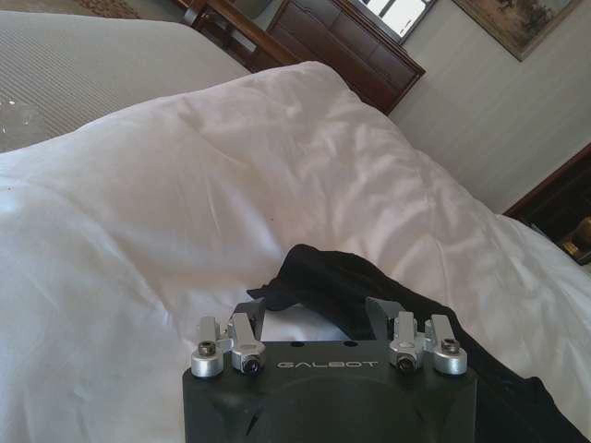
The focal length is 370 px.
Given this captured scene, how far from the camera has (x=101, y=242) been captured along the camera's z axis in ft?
0.669

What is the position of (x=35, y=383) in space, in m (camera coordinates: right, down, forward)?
(-0.112, 0.067, 0.155)

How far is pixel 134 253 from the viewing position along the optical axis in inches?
8.67

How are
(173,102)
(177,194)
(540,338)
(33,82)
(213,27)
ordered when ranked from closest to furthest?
(177,194), (173,102), (33,82), (540,338), (213,27)

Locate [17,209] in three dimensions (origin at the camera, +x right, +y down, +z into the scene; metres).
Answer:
(-0.142, -0.009, 0.183)

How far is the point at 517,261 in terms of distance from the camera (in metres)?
1.049

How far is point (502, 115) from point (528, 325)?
3058 mm

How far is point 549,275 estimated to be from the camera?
1.255m

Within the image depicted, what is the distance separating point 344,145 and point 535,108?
3119 mm

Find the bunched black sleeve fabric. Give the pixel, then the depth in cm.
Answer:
(327, 278), 32.7 cm

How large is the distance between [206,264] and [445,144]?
348.7 cm

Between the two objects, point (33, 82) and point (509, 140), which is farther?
point (509, 140)

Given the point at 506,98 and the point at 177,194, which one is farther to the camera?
the point at 506,98

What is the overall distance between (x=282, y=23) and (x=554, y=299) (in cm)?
259.1

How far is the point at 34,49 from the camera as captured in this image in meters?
0.674

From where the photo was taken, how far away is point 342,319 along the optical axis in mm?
316

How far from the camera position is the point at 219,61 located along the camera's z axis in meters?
1.289

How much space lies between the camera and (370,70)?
9.014ft
